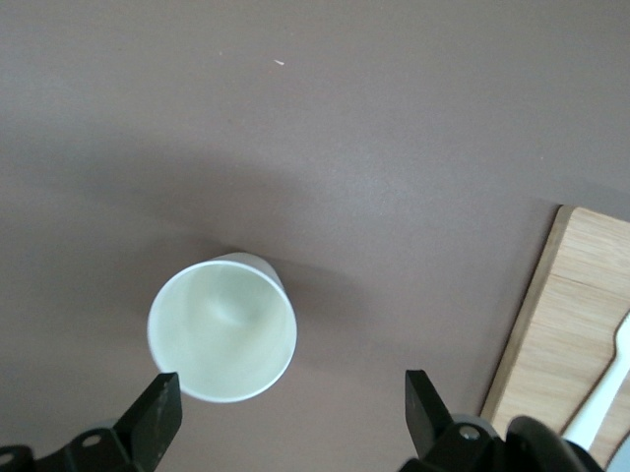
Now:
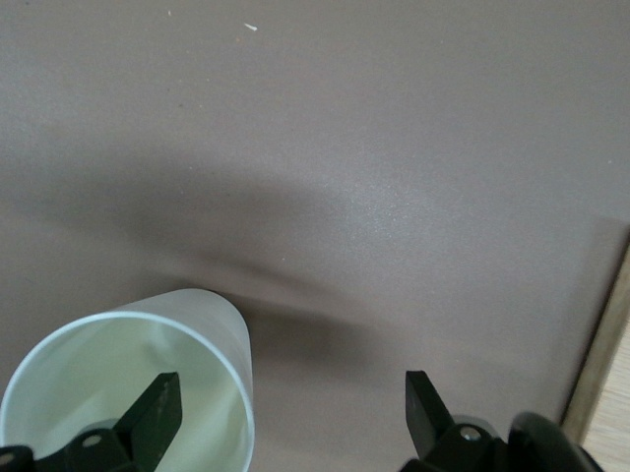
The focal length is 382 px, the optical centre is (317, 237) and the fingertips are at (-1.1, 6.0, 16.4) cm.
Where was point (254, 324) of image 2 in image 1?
[284, 278]
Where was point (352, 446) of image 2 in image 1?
[353, 367]
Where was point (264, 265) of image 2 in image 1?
[289, 236]
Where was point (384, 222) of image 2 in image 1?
[376, 204]
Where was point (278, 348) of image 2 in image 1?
[300, 295]
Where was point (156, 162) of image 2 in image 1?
[211, 161]
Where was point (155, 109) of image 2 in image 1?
[210, 123]
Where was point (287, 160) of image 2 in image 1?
[306, 159]
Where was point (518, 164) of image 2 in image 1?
[474, 159]
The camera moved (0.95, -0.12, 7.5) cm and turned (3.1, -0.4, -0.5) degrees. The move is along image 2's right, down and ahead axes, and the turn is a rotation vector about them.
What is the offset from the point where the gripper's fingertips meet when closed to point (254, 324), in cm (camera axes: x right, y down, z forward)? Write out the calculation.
In image 1: (284, 278)
Lens distortion: small
Without the rotation = (284, 278) rotated by (-3.1, 0.4, 0.5) degrees = (286, 299)
Parallax in x = 286 - 254 = 32 px
Pixels from centre = 286 - 317 = -31 px
Depth = (focal length * move right - pixels from centre * move ahead) / parallax = (382 * 0.95 - (-31) * 7.5) / 32 = (362.9 - (-232.5)) / 32 = 595.4 / 32 = 18.6 cm
Right of the camera = (x - centre x) * depth / focal length = (254 - 317) * 18.6 / 382 = -3.1 cm
Down from the camera = (y - centre y) * depth / focal length = (324 - 237) * 18.6 / 382 = 4.2 cm
Offset = (right, down, depth) - fingertips = (-3.1, 4.2, 18.6) - (-1.1, 6.0, 16.4) = (-2.0, -1.8, 2.2) cm
If I closed now, would that point be between the fingertips? no
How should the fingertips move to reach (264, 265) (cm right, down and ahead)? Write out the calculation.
In image 1: (289, 236)
Lens distortion: small
Without the rotation = (289, 236) rotated by (-3.1, 0.4, 0.5) degrees = (292, 256)
Parallax in x = 292 - 264 = 28 px
Pixels from centre = 292 - 317 = -25 px
Depth = (focal length * move right - pixels from centre * move ahead) / parallax = (382 * 0.95 - (-25) * 7.5) / 28 = (362.9 - (-187.5)) / 28 = 550.4 / 28 = 19.7 cm
Right of the camera = (x - centre x) * depth / focal length = (264 - 317) * 19.7 / 382 = -2.7 cm
Down from the camera = (y - centre y) * depth / focal length = (265 - 237) * 19.7 / 382 = 1.4 cm
Offset = (right, down, depth) - fingertips = (-2.7, 1.4, 19.7) - (-1.1, 6.0, 16.4) = (-1.6, -4.6, 3.3) cm
If I closed now, would that point be between the fingertips? no
